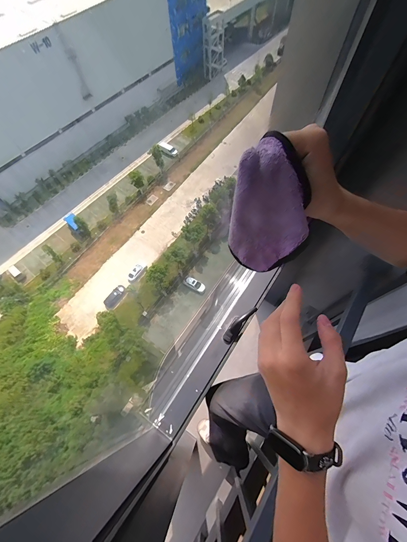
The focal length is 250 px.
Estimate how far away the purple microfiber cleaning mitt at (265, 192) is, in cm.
25.9
